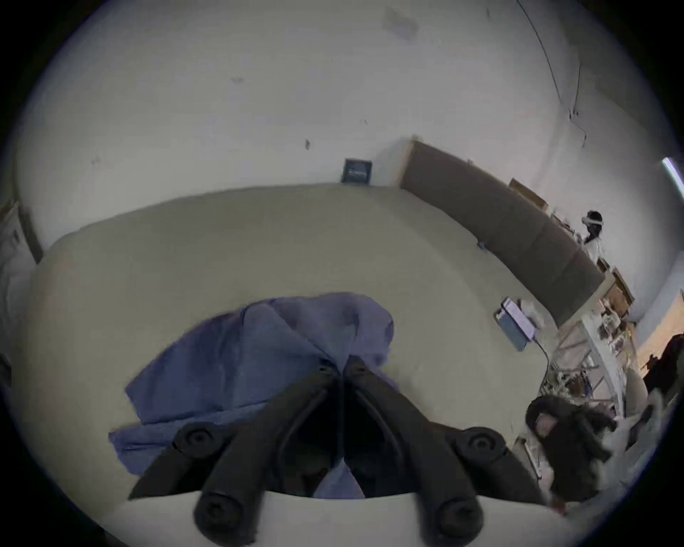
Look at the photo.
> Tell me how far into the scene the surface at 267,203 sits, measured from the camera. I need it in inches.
I'd estimate 24.4 in.
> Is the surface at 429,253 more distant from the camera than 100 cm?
no
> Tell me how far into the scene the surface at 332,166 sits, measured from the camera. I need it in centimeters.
I'd say 93.2 cm.
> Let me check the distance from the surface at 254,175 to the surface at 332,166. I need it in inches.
About 15.4 in.
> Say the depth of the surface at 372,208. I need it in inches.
The camera is 29.2 in from the surface at 372,208.
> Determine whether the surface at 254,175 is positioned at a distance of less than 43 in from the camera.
yes
